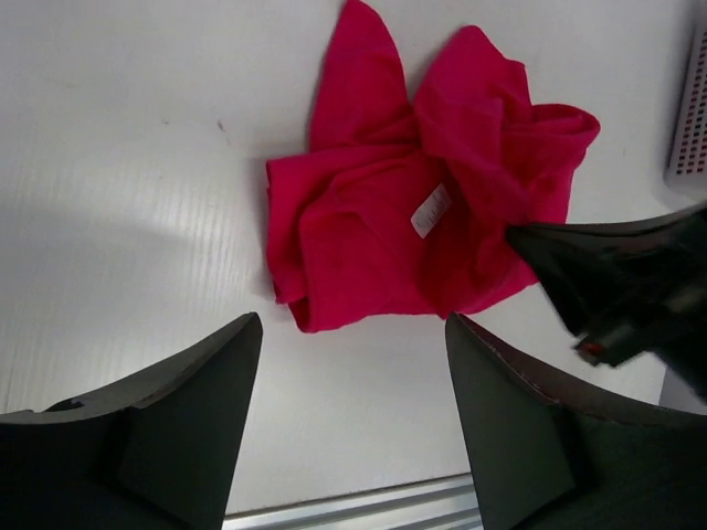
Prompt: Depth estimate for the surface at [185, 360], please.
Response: 100 mm

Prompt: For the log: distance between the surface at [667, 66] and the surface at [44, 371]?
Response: 798 mm

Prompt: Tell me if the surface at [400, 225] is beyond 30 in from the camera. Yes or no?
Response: no

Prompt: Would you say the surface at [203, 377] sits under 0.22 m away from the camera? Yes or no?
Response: yes

